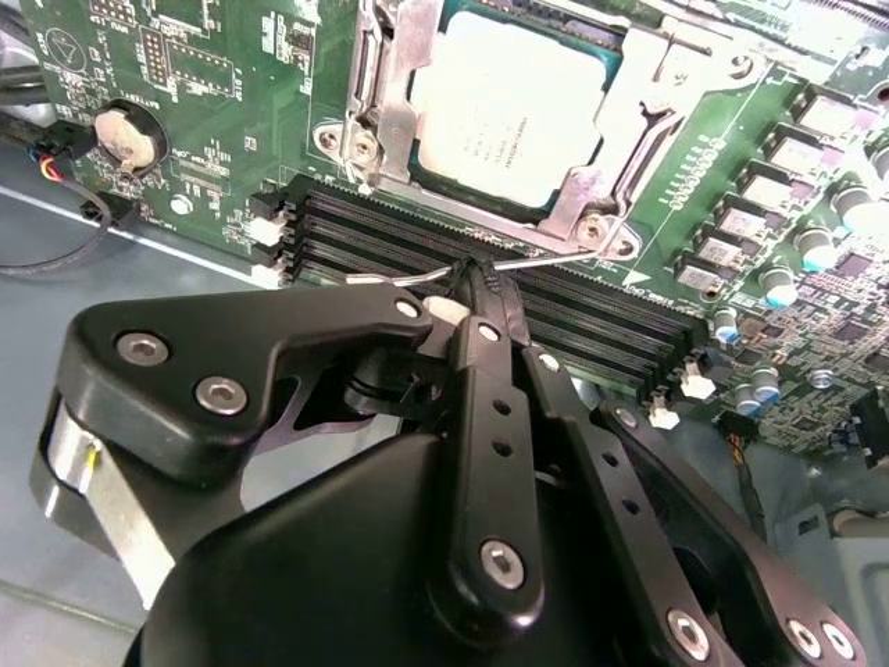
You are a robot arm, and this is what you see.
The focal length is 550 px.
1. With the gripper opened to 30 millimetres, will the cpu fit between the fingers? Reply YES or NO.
NO
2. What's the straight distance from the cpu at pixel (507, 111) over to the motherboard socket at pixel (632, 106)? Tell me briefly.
They're about 30 millimetres apart.
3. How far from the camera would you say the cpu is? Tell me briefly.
I'd estimate 138 millimetres.
